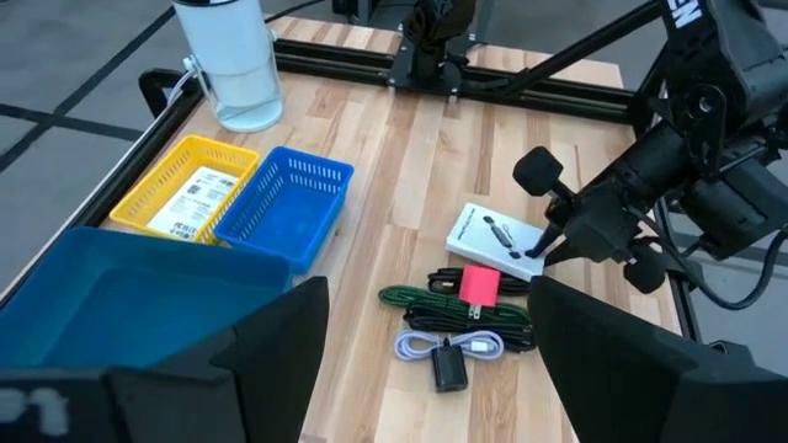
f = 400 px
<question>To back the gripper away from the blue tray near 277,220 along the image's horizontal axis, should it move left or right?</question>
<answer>Right.</answer>
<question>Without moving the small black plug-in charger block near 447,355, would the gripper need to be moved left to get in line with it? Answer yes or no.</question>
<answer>No.</answer>
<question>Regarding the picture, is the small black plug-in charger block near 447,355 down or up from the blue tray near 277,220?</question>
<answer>Down.</answer>
